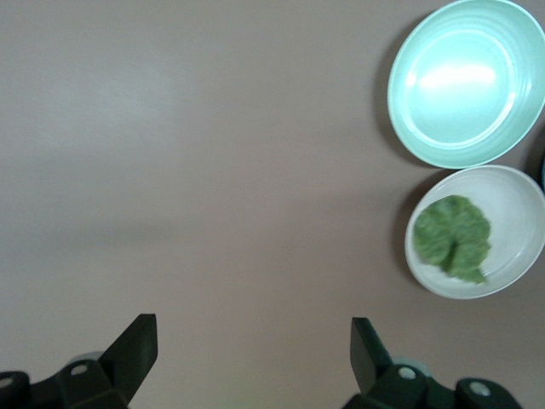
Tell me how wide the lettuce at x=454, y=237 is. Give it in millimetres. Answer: Roughly 111 mm.
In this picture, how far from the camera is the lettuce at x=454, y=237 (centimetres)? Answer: That's 46.7 cm.
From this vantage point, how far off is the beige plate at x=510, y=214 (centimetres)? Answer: Around 46.7 cm.
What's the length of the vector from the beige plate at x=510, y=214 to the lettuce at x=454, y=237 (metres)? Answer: They're about 0.087 m apart.
